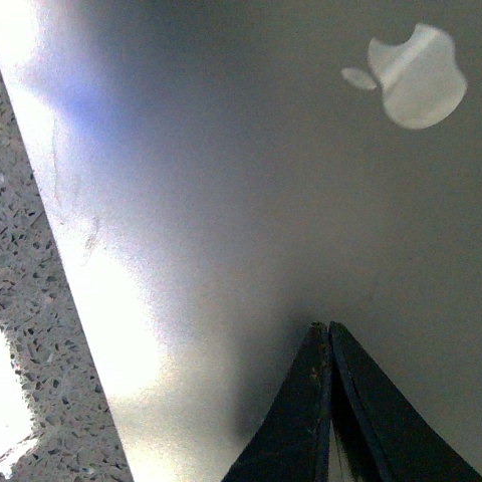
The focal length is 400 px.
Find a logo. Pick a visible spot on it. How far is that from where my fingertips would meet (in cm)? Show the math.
Where the fingertips would meet: pixel (315, 335), depth ≈ 10.0 cm
Logo: pixel (419, 75), depth ≈ 11.0 cm
Forward = object depth − fingertip depth = 11.0 − 10.0 = 1.0 cm
Right of the fingertips ≈ 3.0 cm
Down from the fingertips ≈ -7.0 cm
Total distance = √(forward² + right² + down²) = √(1.0² + 3.0² + (-7.0)²) = 7.7 cm
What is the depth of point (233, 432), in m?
0.100
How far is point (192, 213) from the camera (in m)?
0.099
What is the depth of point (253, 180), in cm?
10.1
